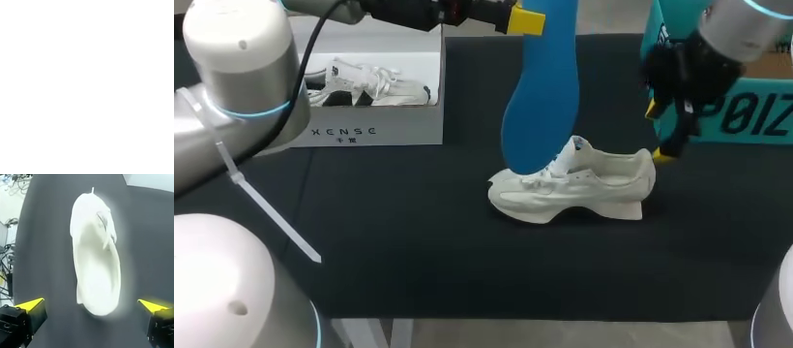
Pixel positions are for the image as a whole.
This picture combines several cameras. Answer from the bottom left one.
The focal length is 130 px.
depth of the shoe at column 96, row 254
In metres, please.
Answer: About 0.222 metres
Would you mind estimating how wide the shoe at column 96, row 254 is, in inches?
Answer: About 2.9 inches
